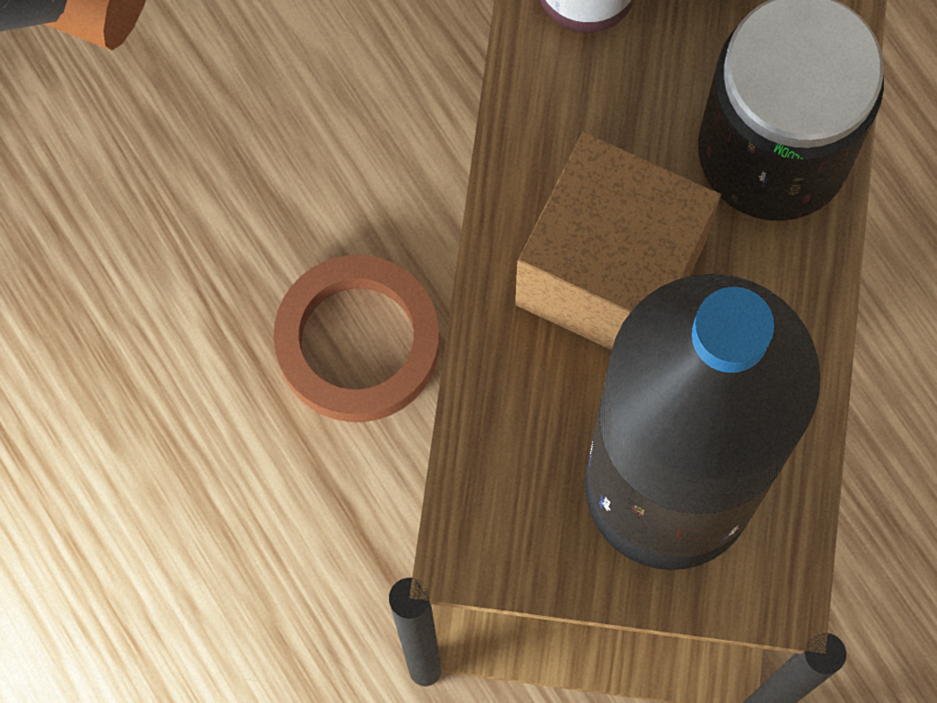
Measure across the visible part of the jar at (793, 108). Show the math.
Actual size ≈ 7.9 cm
Opposite edges: (711, 87), (869, 128)
Size in the image = √((869 − 711)² + (128 − 87)²) = 163 px
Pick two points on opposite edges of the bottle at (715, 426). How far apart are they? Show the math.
Actual size ≈ 8.6 cm
Opposite edges: (601, 398), (795, 447)
Size in the image = √((795 − 601)² + (447 − 398)²) = 200 px
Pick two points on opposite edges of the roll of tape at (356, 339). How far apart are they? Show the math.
Actual size ≈ 11.2 cm
Opposite edges: (356, 254), (356, 421)
Size in the image = 421 − 254 = 167 px
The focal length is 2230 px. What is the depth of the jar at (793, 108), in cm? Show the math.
Depth = focal length × actual size / size in the image = 2230 × 7.9 / 163 = 108.1 cm
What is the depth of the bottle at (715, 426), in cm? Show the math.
Depth = focal length × actual size / size in the image = 2230 × 8.6 / 200 = 95.9 cm
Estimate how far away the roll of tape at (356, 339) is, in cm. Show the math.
Depth = focal length × actual size / size in the image = 2230 × 11.2 / 167 = 149.6 cm
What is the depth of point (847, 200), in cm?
119.3
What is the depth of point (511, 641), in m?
1.433
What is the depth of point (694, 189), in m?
1.110
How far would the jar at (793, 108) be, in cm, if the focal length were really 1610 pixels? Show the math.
Depth = focal length × actual size / size in the image = 1610 × 7.9 / 163 = 78.0 cm
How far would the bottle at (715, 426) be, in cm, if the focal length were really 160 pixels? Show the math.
Depth = focal length × actual size / size in the image = 160 × 8.6 / 200 = 6.9 cm
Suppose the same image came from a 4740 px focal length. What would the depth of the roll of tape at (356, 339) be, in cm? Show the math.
Depth = focal length × actual size / size in the image = 4740 × 11.2 / 167 = 317.9 cm
